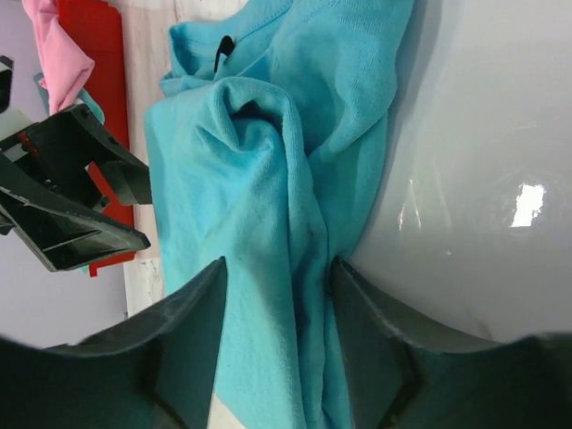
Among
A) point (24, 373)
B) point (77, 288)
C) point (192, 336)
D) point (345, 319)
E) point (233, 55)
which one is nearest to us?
point (24, 373)

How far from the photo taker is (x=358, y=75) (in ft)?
0.361

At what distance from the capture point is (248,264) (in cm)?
14.5

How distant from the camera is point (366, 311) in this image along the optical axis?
3.59 inches

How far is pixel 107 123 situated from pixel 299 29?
0.505 metres

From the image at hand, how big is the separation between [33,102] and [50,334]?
54.8 centimetres

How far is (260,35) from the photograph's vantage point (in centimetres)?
17.6

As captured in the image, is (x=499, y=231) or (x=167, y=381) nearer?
(x=167, y=381)

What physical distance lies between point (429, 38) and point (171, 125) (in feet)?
0.532

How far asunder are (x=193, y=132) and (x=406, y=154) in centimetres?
9.3

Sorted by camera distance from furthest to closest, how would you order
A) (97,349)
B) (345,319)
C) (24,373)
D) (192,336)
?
1. (345,319)
2. (192,336)
3. (97,349)
4. (24,373)

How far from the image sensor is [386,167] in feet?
0.415

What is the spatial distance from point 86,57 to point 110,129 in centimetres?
11.5

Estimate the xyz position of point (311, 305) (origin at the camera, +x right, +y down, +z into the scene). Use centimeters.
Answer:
(1.0, 3.4, 13.4)

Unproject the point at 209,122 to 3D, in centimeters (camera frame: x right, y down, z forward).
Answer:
(-3.0, -3.6, 14.3)

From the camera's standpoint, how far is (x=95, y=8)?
494mm

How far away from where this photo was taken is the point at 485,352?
41 millimetres

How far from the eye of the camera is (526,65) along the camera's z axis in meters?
0.086

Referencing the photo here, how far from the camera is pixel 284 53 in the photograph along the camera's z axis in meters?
0.137

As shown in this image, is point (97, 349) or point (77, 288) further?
point (77, 288)

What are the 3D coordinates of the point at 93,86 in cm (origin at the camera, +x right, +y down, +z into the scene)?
(-27.8, -18.4, 51.8)

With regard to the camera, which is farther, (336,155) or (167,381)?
(336,155)

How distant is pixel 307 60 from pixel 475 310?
3.88 inches
